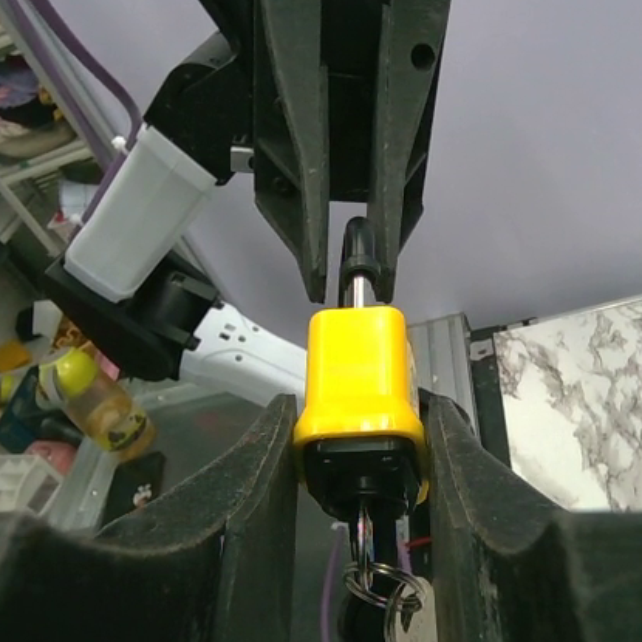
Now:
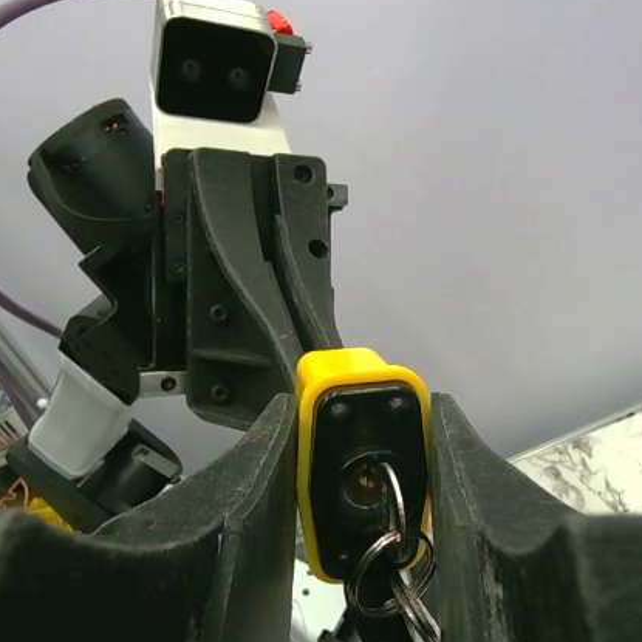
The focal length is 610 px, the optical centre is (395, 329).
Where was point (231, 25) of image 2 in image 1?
out of view
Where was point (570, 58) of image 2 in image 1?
out of view
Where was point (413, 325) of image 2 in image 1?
[519, 144]
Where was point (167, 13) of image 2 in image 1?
out of view
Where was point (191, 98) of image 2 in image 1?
moved
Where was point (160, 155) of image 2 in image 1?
out of view
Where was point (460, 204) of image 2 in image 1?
[598, 1]
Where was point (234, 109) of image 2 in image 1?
moved
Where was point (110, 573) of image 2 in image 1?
on the gripper
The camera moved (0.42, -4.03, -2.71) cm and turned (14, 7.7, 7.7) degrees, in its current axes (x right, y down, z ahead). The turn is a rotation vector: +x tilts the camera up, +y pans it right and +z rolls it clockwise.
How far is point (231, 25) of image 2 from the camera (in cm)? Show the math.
Match in image 1: out of view, so can't triangulate
Estimated depth ≈ 22.0 cm
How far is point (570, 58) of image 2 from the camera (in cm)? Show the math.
Match in image 1: out of view, so can't triangulate
Estimated depth ≈ 63.3 cm
